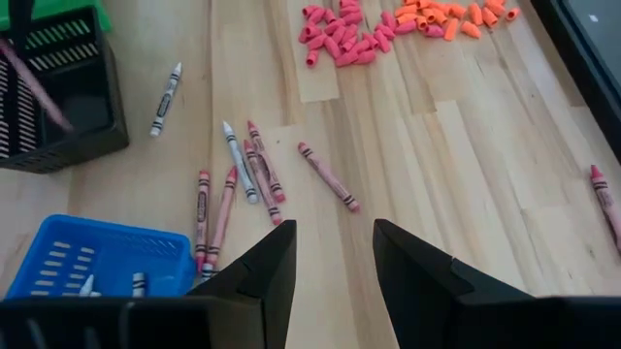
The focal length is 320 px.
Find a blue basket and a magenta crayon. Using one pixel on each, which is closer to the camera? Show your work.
Blue basket: at (81, 247), depth ≈ 25.4 cm
Magenta crayon: at (317, 165), depth ≈ 29.9 cm
Compare the depths: 25.4 < 29.9
Answer: blue basket
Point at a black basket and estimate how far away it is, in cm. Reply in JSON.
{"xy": [68, 56], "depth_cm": 34.2}
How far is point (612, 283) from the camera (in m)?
0.260
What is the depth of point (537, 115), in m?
0.322
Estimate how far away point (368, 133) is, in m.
0.317
